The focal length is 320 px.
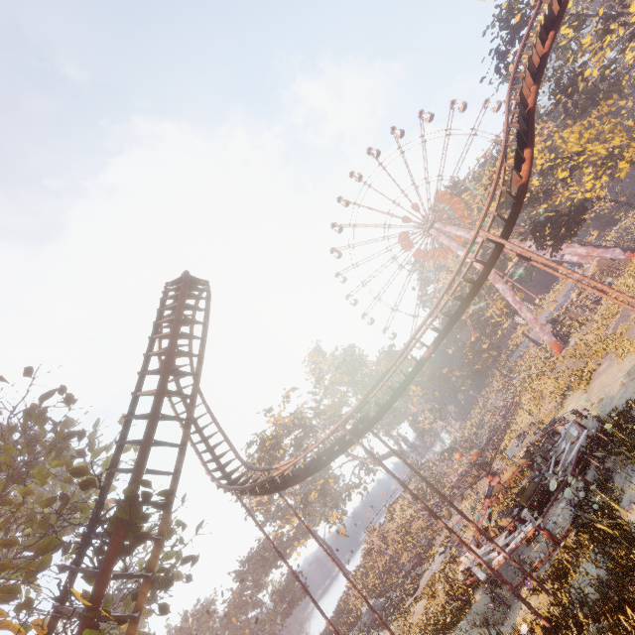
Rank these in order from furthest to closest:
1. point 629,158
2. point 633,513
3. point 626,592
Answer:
1. point 629,158
2. point 633,513
3. point 626,592

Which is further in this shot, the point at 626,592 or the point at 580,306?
the point at 580,306

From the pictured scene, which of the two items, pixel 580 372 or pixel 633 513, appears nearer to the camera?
pixel 633 513

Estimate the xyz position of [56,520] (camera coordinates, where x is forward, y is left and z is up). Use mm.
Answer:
(11242, 9257, -7184)

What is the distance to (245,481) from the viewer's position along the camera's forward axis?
20.0 m

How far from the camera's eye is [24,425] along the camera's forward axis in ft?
36.7

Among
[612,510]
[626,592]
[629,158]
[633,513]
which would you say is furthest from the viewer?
[629,158]

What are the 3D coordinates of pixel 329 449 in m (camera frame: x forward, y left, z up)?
(15.72, -0.61, -6.56)

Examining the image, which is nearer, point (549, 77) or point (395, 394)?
point (395, 394)

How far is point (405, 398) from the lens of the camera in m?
65.7

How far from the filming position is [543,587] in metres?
11.9

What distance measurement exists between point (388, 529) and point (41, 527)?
48.5 m

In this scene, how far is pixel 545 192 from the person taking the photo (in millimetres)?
40906

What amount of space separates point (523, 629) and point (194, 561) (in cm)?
1479

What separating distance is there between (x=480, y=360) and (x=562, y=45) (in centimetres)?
5131

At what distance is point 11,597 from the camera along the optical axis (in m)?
9.45

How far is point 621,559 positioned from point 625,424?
782 cm

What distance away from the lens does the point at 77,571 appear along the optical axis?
9.11 m

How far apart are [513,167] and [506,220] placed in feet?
6.57

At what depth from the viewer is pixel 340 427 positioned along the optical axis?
1423 centimetres

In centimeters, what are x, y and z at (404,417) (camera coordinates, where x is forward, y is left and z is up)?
(7731, -2114, -2428)

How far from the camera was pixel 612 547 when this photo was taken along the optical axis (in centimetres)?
1072

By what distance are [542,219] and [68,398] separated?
4399cm
